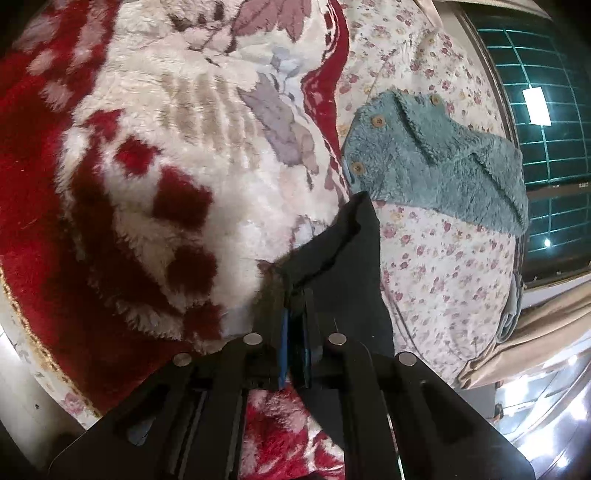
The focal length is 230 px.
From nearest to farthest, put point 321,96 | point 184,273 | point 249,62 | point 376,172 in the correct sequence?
point 184,273 < point 249,62 < point 321,96 < point 376,172

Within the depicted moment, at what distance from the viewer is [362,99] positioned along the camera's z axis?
396 millimetres

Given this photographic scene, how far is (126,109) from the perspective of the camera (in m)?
0.07

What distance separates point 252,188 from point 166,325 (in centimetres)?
9.4

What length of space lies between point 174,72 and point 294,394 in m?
0.22

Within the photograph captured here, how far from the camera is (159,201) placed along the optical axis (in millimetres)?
88

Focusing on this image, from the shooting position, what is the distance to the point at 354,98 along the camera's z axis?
40.0 centimetres

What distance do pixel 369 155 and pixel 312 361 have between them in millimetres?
446

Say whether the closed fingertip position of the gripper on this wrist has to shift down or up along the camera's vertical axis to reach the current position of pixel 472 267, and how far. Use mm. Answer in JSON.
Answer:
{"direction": "down", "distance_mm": 46}

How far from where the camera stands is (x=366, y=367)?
6.3cm

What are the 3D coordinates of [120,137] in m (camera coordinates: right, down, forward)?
(-0.078, -0.047, 0.073)

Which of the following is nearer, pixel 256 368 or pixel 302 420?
pixel 256 368

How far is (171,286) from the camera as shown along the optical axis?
87mm

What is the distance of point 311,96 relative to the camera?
0.32 meters

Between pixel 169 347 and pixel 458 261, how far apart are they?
2.347 feet

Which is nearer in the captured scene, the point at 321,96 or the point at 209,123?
the point at 209,123

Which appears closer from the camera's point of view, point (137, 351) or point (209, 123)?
point (137, 351)

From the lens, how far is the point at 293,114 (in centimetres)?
23.9

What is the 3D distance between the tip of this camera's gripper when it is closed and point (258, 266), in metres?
0.03

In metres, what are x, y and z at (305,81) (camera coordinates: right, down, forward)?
(0.020, -0.251, 0.295)

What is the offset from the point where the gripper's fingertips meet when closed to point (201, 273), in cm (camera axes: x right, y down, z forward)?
(-4.2, -2.0, -3.0)

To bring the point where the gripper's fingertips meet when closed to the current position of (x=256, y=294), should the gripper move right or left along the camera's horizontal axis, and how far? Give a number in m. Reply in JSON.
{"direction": "left", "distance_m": 0.021}

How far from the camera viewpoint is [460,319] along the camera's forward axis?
0.63 meters

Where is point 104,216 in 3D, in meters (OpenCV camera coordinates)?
(-0.075, -0.010, 0.068)

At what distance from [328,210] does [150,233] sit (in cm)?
19.3

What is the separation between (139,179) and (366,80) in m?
0.50

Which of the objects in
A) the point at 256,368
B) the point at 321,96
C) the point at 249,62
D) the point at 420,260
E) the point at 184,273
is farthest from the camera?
the point at 420,260
